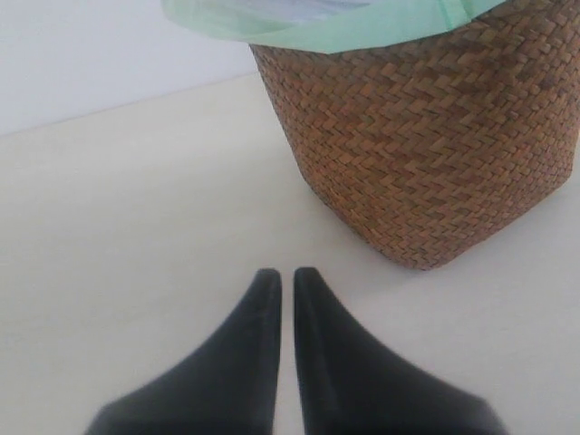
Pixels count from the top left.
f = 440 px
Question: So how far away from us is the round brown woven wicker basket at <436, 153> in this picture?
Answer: I'd estimate 249 millimetres.

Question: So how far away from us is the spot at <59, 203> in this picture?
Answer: I'd estimate 494 millimetres.

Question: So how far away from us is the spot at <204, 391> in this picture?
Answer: I'd estimate 63 millimetres.

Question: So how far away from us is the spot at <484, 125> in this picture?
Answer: I'd estimate 239 millimetres.

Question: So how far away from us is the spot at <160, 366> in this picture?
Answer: I'd estimate 307 millimetres.

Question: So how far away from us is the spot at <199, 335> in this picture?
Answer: I'd estimate 319 millimetres.

